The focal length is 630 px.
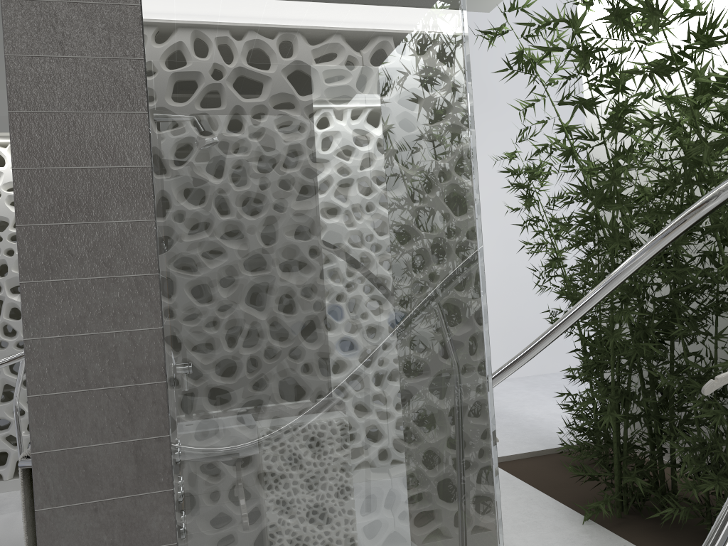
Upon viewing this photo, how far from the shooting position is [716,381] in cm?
171

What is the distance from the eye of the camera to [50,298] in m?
1.49

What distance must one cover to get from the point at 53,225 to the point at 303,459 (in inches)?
33.4

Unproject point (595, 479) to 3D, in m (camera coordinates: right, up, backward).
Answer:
(1.66, -1.48, -4.51)

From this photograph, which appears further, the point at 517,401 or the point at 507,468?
the point at 517,401

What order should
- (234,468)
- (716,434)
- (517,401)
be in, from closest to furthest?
(234,468)
(716,434)
(517,401)

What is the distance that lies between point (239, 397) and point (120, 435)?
0.97 ft

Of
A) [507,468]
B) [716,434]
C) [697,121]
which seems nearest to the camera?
[697,121]

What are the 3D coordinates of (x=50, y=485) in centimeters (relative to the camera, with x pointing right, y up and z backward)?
(-74, -50, -148)

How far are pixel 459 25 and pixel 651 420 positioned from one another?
3.75 meters

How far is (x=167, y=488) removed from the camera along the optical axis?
155 cm

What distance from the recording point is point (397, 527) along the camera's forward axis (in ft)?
5.63

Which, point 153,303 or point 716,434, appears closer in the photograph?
point 153,303

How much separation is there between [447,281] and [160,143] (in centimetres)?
84

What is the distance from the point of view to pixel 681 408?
4.44m

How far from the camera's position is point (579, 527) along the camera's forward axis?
4.04 m

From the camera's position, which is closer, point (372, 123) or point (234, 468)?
point (234, 468)

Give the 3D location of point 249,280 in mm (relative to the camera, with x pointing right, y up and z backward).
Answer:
(-295, -19, -1619)

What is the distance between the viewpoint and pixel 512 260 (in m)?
9.57

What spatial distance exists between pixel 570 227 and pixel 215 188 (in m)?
3.57

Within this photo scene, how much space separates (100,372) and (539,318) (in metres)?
8.83

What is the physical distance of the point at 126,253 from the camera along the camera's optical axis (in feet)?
5.04

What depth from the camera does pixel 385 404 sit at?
171cm
